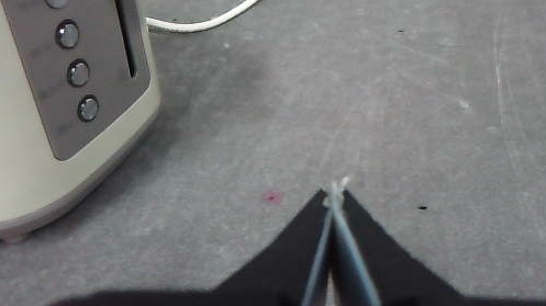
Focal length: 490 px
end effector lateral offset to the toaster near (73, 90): left by 12.8 centimeters
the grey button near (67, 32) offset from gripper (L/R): left by 12.6 centimeters
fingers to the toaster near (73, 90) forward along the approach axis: 11.0 centimeters
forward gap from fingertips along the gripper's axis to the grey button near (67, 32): 11.0 centimeters
